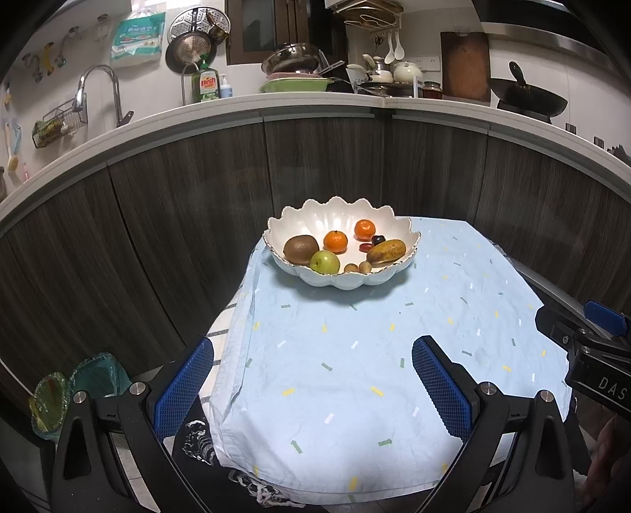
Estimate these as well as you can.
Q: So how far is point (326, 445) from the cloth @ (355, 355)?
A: ~12.3 cm
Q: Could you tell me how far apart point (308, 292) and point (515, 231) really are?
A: ~57.8 cm
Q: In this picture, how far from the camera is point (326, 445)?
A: ~19.8 cm
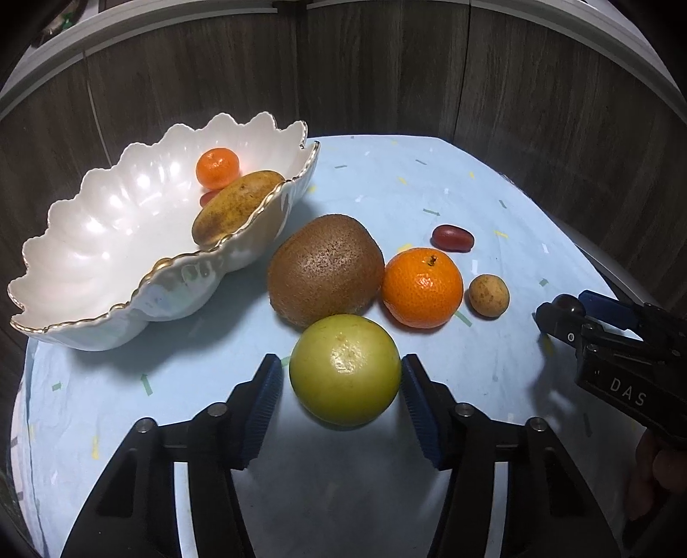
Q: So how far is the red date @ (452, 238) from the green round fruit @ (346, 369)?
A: ~13.8 cm
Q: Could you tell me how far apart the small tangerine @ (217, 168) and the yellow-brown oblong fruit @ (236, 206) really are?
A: ~9.8 cm
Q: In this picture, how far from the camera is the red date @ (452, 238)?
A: ~18.1 cm
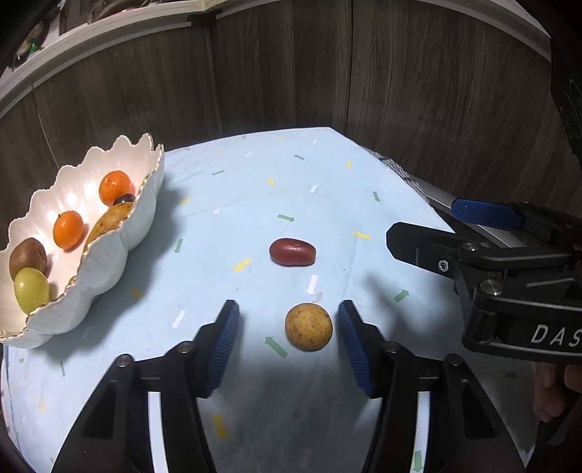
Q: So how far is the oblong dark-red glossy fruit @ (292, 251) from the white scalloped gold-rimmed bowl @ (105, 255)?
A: ~12.7 cm
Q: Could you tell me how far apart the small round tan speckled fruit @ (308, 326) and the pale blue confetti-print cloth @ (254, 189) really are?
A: ~16.2 cm
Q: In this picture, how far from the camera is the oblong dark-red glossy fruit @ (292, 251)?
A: ~15.6 cm
